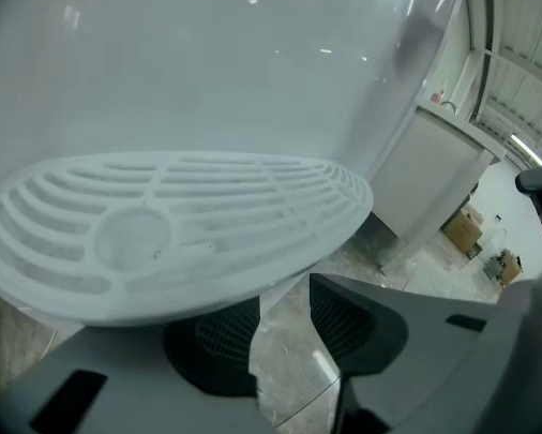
Prompt: Need depth of the surface at (424, 239) from the camera.
Response: Around 22.8in.

Prompt: Tell me how far into the scene the surface at (377, 190) sits, measured from the camera.
Response: Around 28.9in.

Prompt: Now find how far the surface at (361, 235) is from the surface at (377, 190).
Response: Around 13.2in.

Prompt: Measure the surface at (424, 239) to the surface at (381, 184), straight line.
Response: Around 13.7in.

Prompt: What's the depth to the surface at (361, 235)?
Response: Around 37.3in.

Prompt: Can you measure the surface at (417, 156) to the surface at (363, 249)?
Response: Around 22.6in.

Prompt: which one is more distant the surface at (417, 156) or the surface at (381, 184)
Response: The surface at (381, 184).

